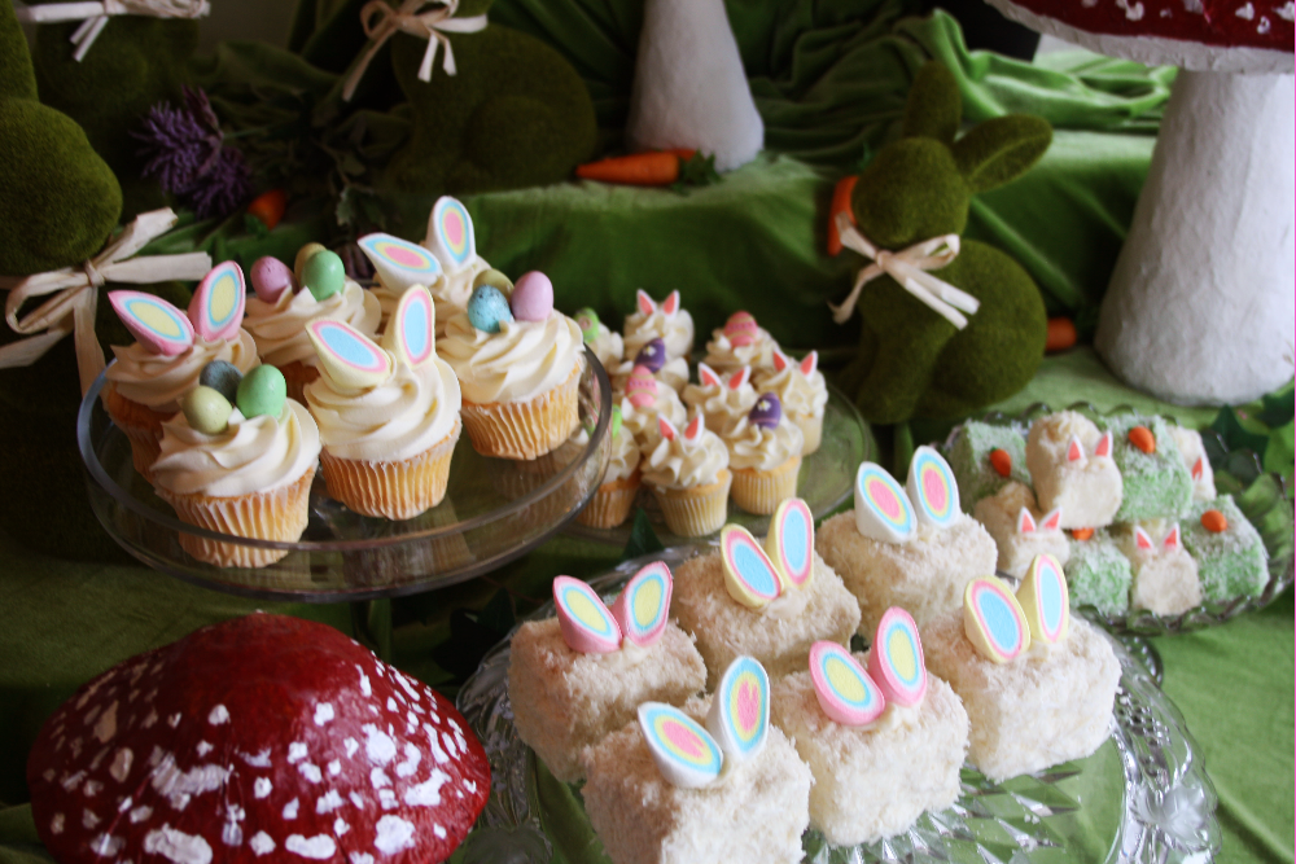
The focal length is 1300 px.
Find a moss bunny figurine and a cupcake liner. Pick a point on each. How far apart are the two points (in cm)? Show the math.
Moss bunny figurine: at (980, 271), depth ≈ 80.9 cm
Cupcake liner: at (244, 522), depth ≈ 56.3 cm
Offset in the image plane ≈ 40.5 cm
Depth offset = 80.9 − 56.3 = 24.6 cm
Distance = √(offset in the image plane² + depth offset²) = √(40.5² + 24.6²) = 47.4 cm
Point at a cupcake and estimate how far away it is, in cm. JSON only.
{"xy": [386, 412], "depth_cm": 56.8}
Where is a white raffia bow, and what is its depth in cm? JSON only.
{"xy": [907, 273], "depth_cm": 78.3}
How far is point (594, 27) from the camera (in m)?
0.894
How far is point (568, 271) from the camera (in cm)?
84.1
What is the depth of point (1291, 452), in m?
0.774
